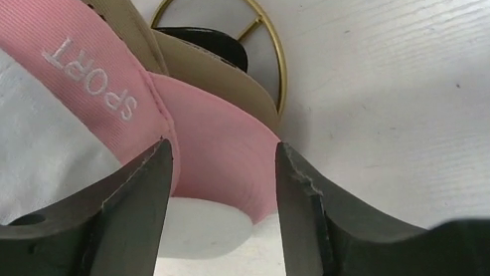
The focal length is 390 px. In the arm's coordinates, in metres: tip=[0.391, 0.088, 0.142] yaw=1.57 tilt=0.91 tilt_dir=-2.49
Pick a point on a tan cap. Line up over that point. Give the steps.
Tan cap: pixel (162, 53)
Where the gripper would land: (351, 102)
Gap right in the picture: about -0.044 m
Gap up in the picture: about 0.035 m
Picture right, in the arm's axes = (cos(yaw), sin(yaw)) = (cos(1.57), sin(1.57)) = (0.001, 1.000)
Picture up, in the arm's axes = (-sin(yaw), cos(yaw)) = (-1.000, 0.001)
Move = gap right * picture right + gap up * picture up = -0.044 * (0.001, 1.000) + 0.035 * (-1.000, 0.001) = (-0.035, -0.044) m
Target = tip + move = (0.391, 0.088) + (-0.035, -0.044) = (0.356, 0.044) m
Length of the move = sqrt((-0.035)^2 + (-0.044)^2) = 0.056 m
Lined up before moving (within 0.02 m)? 0.056 >= 0.02, so no
